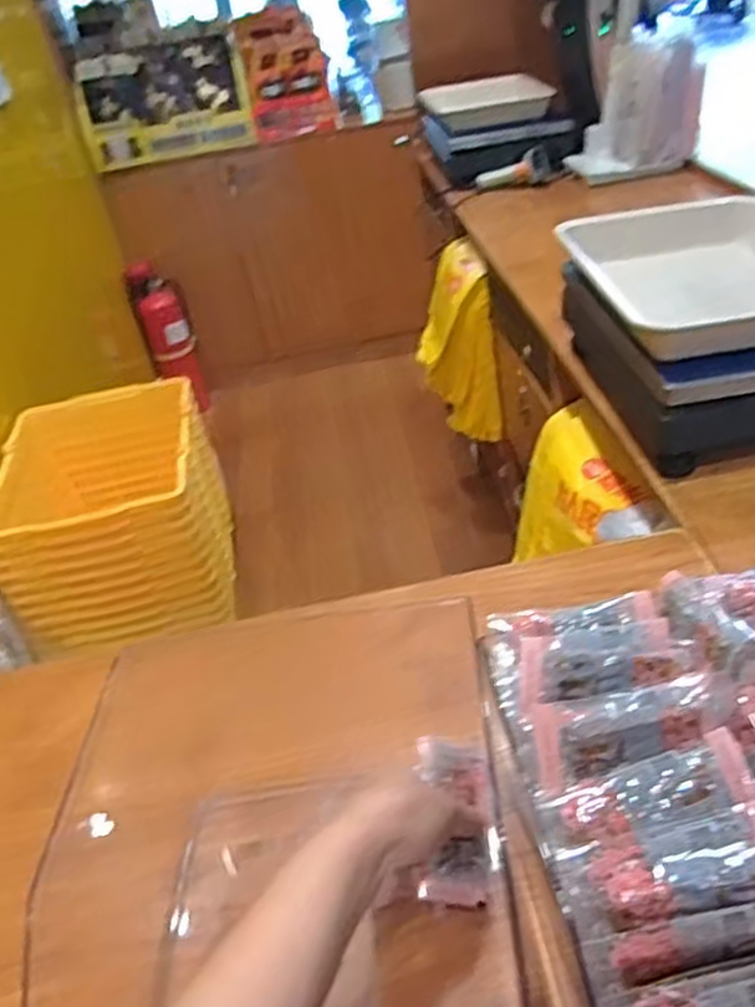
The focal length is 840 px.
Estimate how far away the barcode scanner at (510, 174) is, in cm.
171.6
